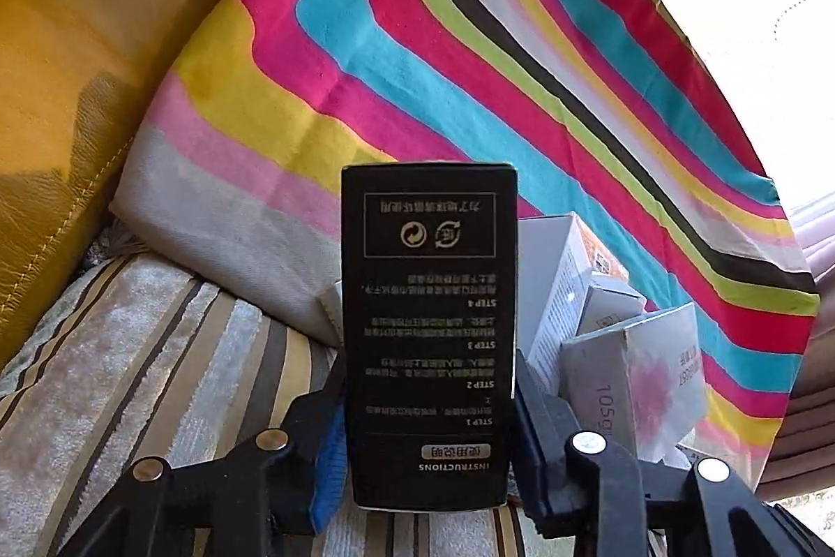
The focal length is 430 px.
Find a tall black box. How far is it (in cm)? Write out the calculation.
Position in the image: (429, 337)
Endpoints: (342, 337), (515, 337)
Size in the image = 515 - 342 = 173 px
Actual size ≈ 3.7 cm
Distance from the camera = focal length × actual size / size in the image = 430 × 3.7 / 173 = 9.2 cm
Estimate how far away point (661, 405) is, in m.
0.16
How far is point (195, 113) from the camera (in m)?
0.17
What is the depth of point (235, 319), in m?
0.14
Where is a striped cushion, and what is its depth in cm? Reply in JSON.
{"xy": [157, 393], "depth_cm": 9.7}
